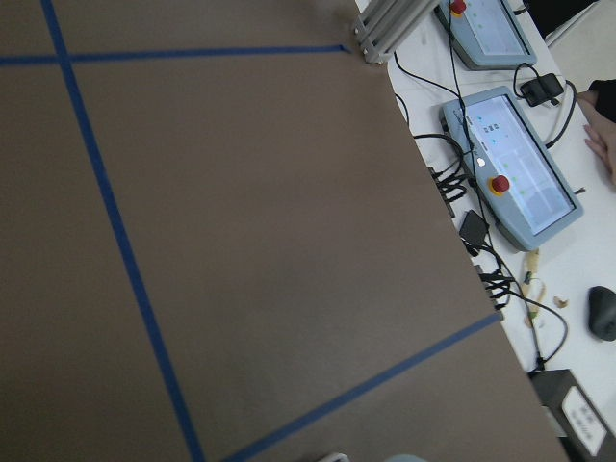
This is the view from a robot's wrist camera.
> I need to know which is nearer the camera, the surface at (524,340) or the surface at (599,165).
surface at (524,340)
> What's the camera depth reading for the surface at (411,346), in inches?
19.5
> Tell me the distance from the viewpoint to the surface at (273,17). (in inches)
22.4
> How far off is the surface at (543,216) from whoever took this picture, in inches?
31.7
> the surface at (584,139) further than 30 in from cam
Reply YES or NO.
YES
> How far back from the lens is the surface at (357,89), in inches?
23.3
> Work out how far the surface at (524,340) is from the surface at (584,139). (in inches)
22.5
